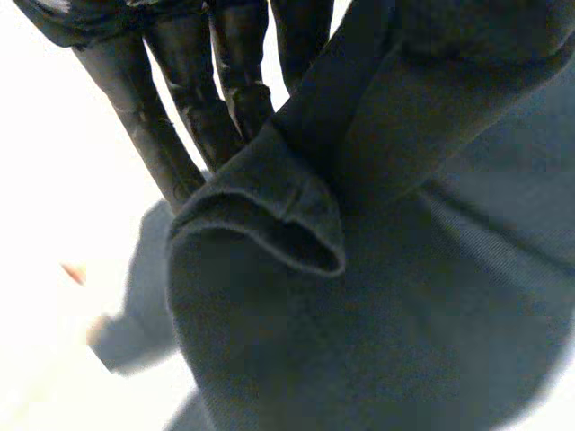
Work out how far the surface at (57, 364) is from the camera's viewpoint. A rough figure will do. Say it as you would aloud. Twenty-four centimetres.
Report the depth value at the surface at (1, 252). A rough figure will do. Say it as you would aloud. Twenty-nine centimetres.
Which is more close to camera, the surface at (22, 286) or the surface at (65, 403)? The surface at (65, 403).
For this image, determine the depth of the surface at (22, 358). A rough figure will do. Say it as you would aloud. Twenty-three centimetres.
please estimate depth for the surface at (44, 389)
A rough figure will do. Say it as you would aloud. Twenty-three centimetres.
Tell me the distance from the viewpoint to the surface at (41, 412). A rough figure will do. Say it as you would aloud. Twenty-two centimetres.
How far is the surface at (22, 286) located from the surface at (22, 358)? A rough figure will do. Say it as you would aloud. Six centimetres.
